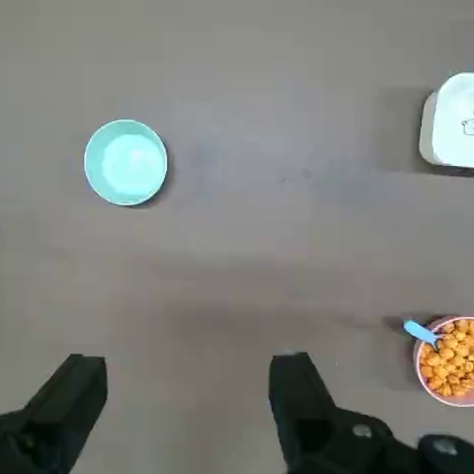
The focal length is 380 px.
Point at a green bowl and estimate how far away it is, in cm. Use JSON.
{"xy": [125, 153], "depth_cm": 58.0}
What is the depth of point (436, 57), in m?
0.549
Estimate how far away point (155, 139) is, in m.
0.554
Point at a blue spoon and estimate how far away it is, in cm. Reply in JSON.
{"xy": [413, 328], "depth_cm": 51.8}
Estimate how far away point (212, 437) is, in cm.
63.7
